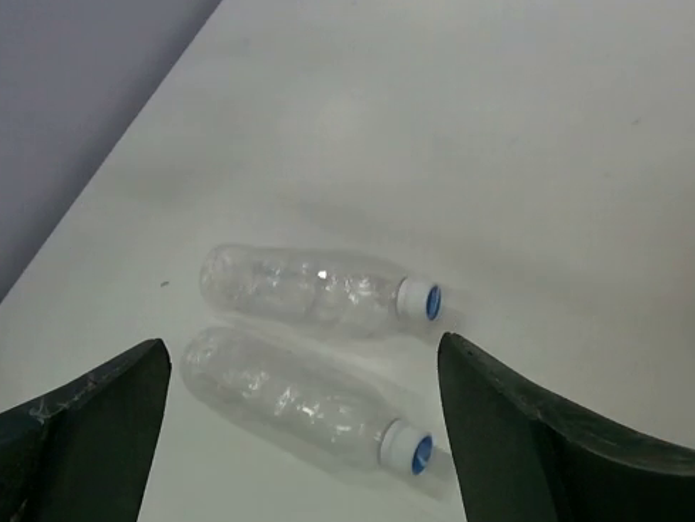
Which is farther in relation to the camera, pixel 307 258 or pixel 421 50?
pixel 421 50

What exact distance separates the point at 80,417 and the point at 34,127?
76.4 centimetres

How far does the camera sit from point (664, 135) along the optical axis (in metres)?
0.42

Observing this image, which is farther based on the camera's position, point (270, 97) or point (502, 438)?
point (270, 97)

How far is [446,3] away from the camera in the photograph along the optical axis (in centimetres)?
60.7

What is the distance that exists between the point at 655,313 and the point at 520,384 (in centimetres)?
29.8

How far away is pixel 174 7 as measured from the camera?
0.82 metres

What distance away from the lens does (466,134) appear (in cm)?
50.0

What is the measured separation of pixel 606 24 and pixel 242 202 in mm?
376

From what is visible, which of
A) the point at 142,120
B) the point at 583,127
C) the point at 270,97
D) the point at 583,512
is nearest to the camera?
the point at 583,512

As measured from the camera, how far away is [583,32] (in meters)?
0.50

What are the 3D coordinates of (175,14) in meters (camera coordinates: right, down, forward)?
(-0.256, -0.365, 0.826)

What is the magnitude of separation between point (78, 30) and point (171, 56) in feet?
0.46

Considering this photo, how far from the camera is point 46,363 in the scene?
2.013 feet

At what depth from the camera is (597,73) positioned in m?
0.47

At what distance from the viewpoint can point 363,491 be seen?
0.38 metres

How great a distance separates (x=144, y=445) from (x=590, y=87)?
45.9 centimetres

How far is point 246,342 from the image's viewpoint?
0.45 meters

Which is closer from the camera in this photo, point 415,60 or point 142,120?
point 415,60

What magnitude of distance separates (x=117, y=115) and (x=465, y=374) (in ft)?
2.65

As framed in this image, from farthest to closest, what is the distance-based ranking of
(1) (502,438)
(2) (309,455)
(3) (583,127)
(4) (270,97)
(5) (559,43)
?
(4) (270,97) → (5) (559,43) → (3) (583,127) → (2) (309,455) → (1) (502,438)

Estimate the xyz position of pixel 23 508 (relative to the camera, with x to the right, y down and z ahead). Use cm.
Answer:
(-4.5, 3.4, 7.5)

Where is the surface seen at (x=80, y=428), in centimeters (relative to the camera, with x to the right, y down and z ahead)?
(-4.5, 2.9, 9.2)
